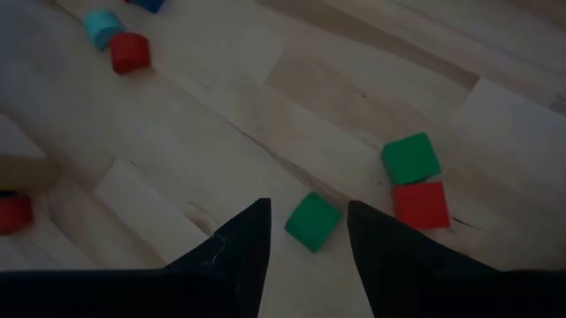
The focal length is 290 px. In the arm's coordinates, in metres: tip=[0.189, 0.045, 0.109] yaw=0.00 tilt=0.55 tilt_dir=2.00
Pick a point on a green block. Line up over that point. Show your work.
Green block: at (314, 222)
Going straight down, the gripper lands at: (337, 204)
Gap right in the picture ≈ -0.016 m
Gap up in the picture ≈ -0.012 m
Picture right, in the arm's axes = (cos(yaw), sin(yaw)) = (cos(0.00), sin(0.00)) = (1.000, 0.000)
Picture up, in the arm's axes = (-sin(yaw), cos(yaw)) = (0.000, 1.000)
Move = gap right × picture right + gap up × picture up = -0.016 × (1.000, 0.000) + (-0.012) × (0.000, 1.000) = (-0.016, -0.012) m
New position = tip + move = (0.189, 0.045) + (-0.016, -0.012) = (0.173, 0.033) m
Distance to move = √((-0.016)² + (-0.012)²) = 0.02000 m
Lined up before moving (within 0.02 m)? 0.02000 ≥ 0.02, so no
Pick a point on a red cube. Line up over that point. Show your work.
Red cube: at (420, 205)
Going straight down, the gripper lands at: (337, 204)
Gap right in the picture ≈ 0.056 m
Gap up in the picture ≈ 0.000 m
Picture right, in the arm's axes = (cos(yaw), sin(yaw)) = (cos(0.00), sin(0.00)) = (1.000, 0.000)
Picture up, in the arm's axes = (-sin(yaw), cos(yaw)) = (0.000, 1.000)
Move = gap right × picture right + gap up × picture up = 0.056 × (1.000, 0.000) + 0.000 × (0.000, 1.000) = (0.056, 0.000) m
New position = tip + move = (0.189, 0.045) + (0.056, 0.000) = (0.245, 0.045) m
Distance to move = √(0.056² + 0.000²) = 0.056 m
Lined up before moving (within 0.02 m)? 0.056 ≥ 0.02, so no
